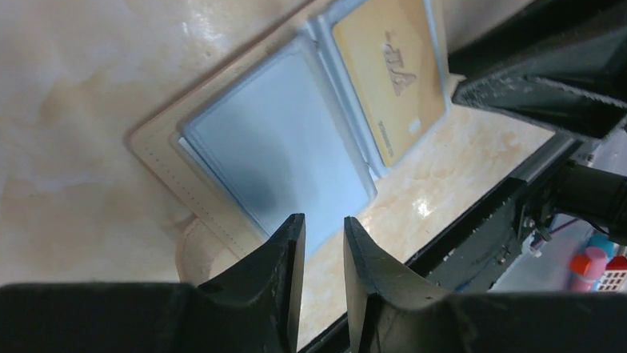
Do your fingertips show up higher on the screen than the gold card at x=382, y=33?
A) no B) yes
A) no
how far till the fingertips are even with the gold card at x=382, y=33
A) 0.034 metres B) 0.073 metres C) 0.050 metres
B) 0.073 metres
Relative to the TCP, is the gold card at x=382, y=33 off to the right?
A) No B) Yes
B) Yes
